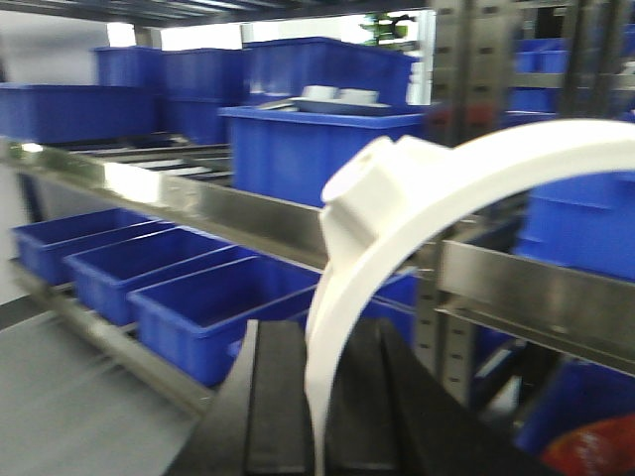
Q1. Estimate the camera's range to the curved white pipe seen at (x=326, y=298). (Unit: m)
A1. 0.095

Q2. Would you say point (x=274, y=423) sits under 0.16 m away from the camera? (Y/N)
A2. Y.

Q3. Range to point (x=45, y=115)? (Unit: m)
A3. 1.508

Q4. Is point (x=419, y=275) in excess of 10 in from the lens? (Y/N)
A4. Y.

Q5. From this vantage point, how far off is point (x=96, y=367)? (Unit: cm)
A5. 200.8

